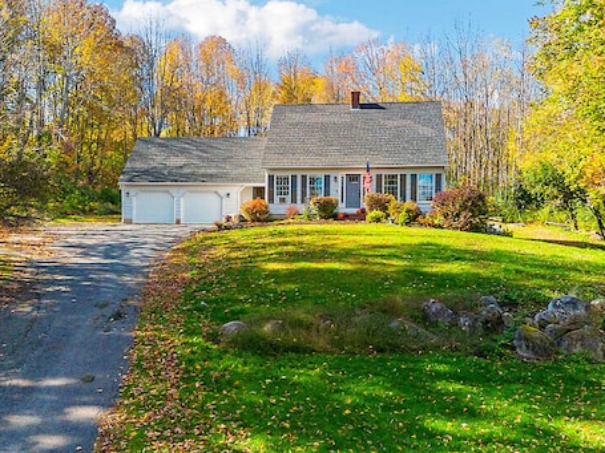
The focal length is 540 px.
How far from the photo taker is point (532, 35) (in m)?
24.7

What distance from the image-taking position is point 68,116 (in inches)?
1560

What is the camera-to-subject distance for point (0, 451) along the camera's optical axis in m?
5.66

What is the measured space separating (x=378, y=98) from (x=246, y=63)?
1316cm

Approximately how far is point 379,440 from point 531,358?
12.3 feet

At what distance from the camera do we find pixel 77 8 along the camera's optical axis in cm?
3889

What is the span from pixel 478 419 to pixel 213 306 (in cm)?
594

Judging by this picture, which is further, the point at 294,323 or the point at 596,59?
the point at 596,59

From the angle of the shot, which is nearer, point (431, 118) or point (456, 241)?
point (456, 241)

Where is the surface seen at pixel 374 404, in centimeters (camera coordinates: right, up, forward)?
(89, -220, 662)

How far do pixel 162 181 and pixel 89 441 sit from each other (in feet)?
81.4

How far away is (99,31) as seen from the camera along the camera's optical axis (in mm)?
40323

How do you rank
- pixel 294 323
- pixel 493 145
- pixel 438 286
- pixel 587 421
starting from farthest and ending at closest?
pixel 493 145, pixel 438 286, pixel 294 323, pixel 587 421

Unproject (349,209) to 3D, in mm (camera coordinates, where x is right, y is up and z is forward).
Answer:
(2470, 917, 28516)

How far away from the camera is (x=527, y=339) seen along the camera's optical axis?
8575 millimetres

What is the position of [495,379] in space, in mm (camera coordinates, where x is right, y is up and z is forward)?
(2679, -2125, 7450)

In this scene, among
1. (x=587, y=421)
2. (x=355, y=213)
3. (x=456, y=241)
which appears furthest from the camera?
(x=355, y=213)

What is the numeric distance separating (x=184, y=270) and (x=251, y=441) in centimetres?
887

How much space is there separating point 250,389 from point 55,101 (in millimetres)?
36926

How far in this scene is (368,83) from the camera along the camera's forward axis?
46.0 metres

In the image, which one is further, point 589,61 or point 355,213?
point 355,213

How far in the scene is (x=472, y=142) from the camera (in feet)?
141

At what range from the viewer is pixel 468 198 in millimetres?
22106
